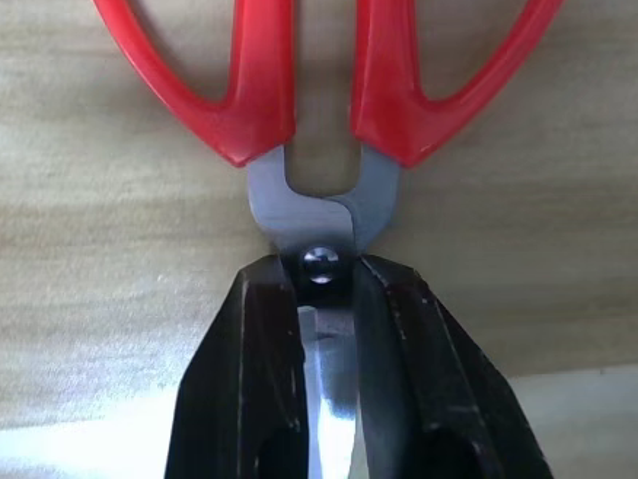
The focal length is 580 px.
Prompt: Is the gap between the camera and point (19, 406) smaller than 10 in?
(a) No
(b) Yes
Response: (b)

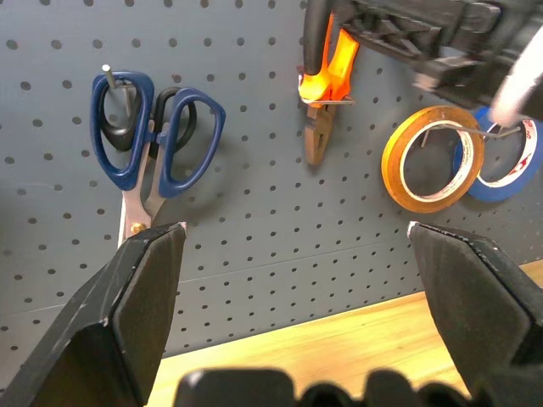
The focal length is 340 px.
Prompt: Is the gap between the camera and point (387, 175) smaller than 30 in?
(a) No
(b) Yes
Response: (b)

